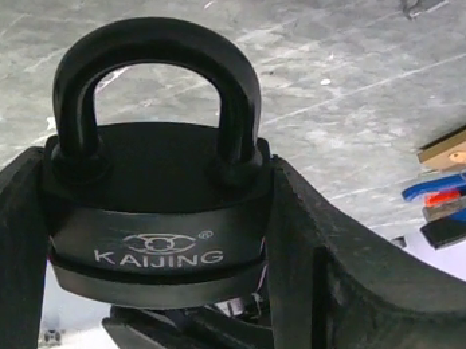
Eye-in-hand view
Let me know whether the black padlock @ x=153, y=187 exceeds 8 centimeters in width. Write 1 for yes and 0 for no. 0
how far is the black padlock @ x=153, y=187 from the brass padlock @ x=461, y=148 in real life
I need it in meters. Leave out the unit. 0.40
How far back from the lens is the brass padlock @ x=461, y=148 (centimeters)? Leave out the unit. 46
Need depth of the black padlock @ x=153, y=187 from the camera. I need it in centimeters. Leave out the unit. 13
